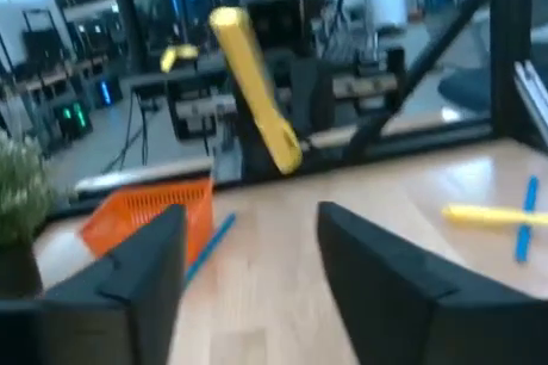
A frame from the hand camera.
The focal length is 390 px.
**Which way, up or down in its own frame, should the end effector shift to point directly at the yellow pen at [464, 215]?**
Shift down.

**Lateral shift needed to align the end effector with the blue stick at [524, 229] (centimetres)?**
I'd say 28.1 cm to the right.

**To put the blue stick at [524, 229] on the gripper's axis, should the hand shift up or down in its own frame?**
Move the gripper down.

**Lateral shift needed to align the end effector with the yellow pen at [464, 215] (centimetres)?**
I'd say 24.3 cm to the right.

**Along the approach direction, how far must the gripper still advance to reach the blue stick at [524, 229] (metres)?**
About 0.224 m.

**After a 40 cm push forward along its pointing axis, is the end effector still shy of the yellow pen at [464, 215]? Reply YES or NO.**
NO

